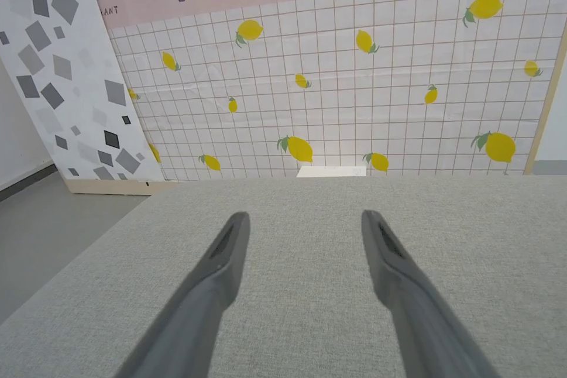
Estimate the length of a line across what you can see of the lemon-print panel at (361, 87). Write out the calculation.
Physical size: about 126.4 cm
Opposite edges: (135, 92), (549, 84)
Apparent size = sqrt((549 - 135)^2 + (92 - 84)^2) = 414 px
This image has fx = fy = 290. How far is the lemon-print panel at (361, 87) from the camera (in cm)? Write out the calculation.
Distance = focal length * physical size / apparent size = 290 * 126.4 / 414 = 88.5 cm
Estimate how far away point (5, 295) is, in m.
0.89
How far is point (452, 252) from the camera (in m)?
0.25
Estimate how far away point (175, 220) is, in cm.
37.4
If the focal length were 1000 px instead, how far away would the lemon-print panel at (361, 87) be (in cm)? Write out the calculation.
Distance = focal length * physical size / apparent size = 1000 * 126.4 / 414 = 305.3 cm
